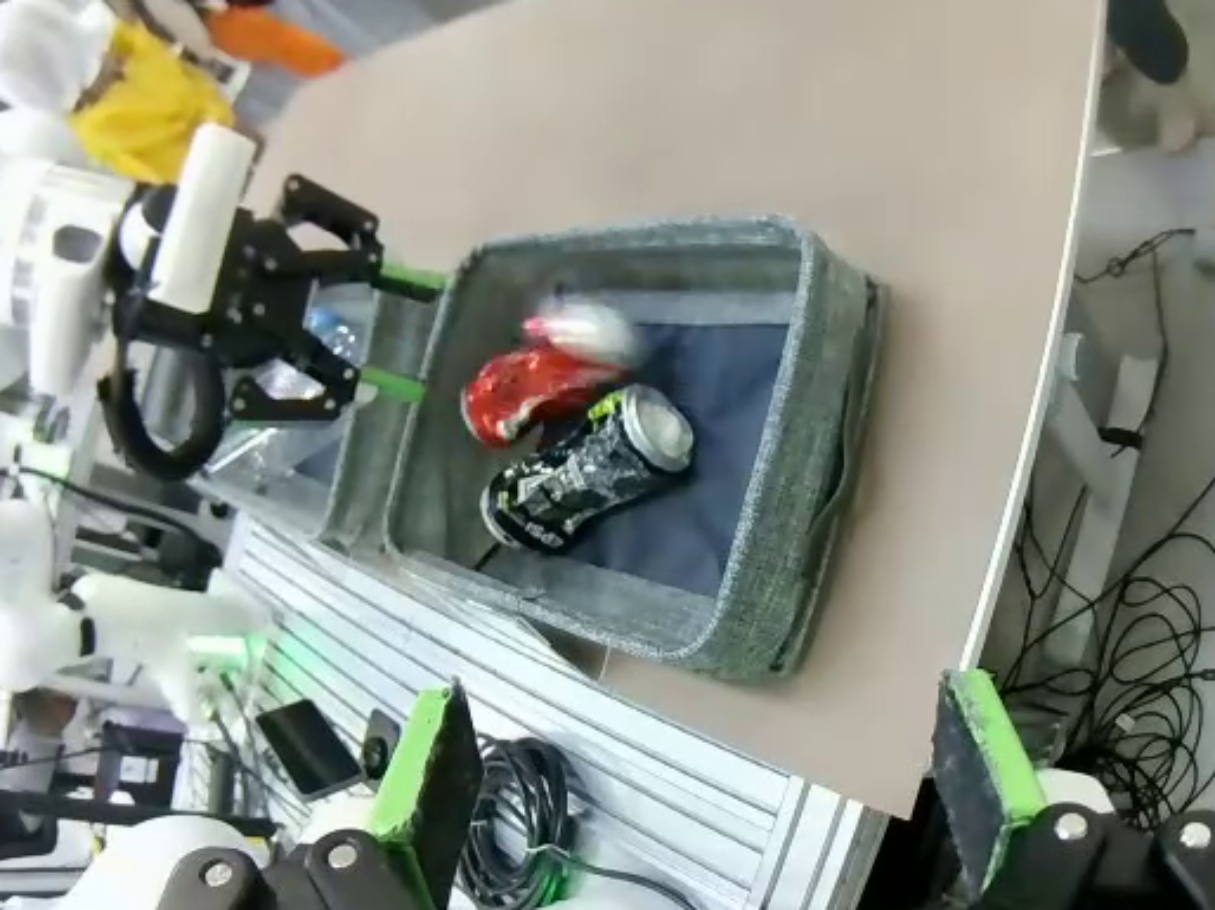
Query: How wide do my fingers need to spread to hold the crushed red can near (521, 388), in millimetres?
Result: 48
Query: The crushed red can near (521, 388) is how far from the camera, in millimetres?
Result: 530
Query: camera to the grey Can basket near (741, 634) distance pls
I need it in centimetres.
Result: 40.0
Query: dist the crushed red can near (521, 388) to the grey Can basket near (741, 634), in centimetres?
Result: 22.5
